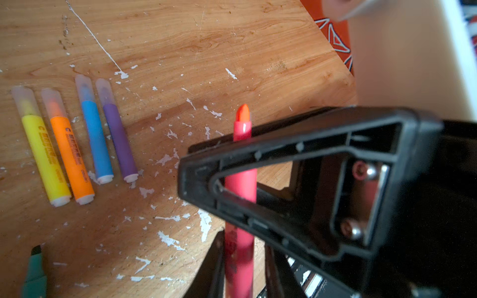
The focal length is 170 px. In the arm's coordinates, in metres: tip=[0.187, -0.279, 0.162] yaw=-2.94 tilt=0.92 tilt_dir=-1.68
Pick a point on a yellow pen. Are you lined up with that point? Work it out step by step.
Yellow pen: at (45, 154)
Going straight down, the gripper lands at: (241, 240)
Error right in the picture: about -0.168 m
Error up in the picture: about 0.070 m
Picture right, in the arm's axes = (cos(yaw), sin(yaw)) = (cos(-2.94), sin(-2.94)) = (-0.980, -0.200)
Picture up, in the arm's axes = (-sin(yaw), cos(yaw)) = (0.200, -0.980)
Move = error right * picture right + error up * picture up = -0.168 * (-0.980, -0.200) + 0.070 * (0.200, -0.980) = (0.179, -0.035) m
New position = tip + move = (0.187, -0.279) + (0.179, -0.035) = (0.366, -0.314) m
Distance to move = sqrt(0.179^2 + (-0.035)^2) = 0.182 m
Lined up (within 0.02 m)? 0.182 >= 0.02, so no
